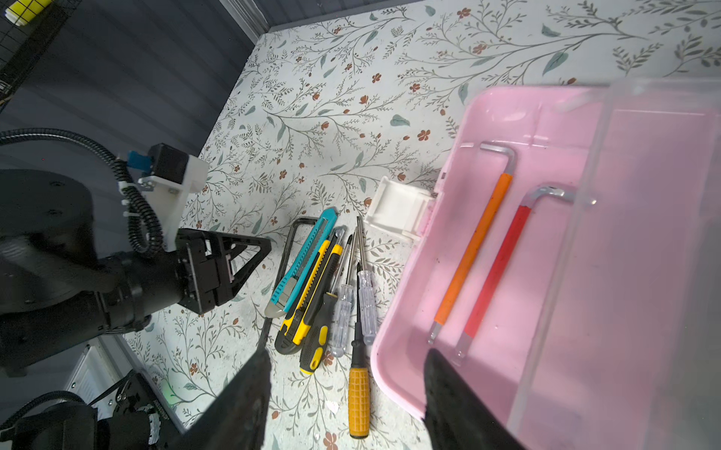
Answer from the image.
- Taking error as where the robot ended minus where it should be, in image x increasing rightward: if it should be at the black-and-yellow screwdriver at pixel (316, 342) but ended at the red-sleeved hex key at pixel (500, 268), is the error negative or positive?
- Positive.
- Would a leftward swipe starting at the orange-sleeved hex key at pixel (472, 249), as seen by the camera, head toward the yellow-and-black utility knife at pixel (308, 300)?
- Yes.
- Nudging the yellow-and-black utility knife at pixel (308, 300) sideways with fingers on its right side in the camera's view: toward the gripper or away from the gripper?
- Away from the gripper.
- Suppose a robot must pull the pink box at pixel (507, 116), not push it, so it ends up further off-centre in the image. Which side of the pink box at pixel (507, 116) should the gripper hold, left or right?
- Right.
